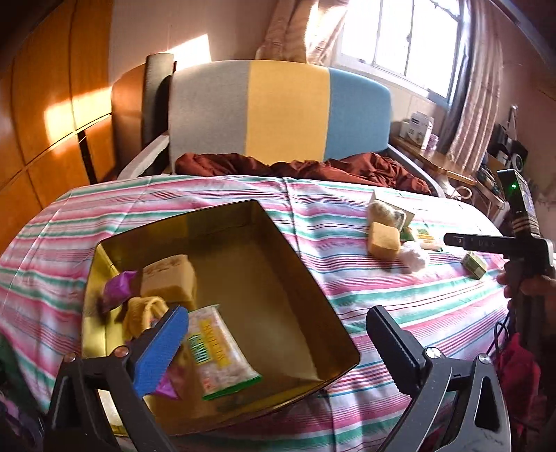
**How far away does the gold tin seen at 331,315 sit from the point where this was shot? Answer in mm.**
The depth is 206 millimetres.

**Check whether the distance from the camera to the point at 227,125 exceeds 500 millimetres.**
yes

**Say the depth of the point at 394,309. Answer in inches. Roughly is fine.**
Somewhere near 10 inches.

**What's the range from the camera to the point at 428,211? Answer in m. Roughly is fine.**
About 0.50 metres.

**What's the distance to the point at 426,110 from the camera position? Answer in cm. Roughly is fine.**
108 centimetres.

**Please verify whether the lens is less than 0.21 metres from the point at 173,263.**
no

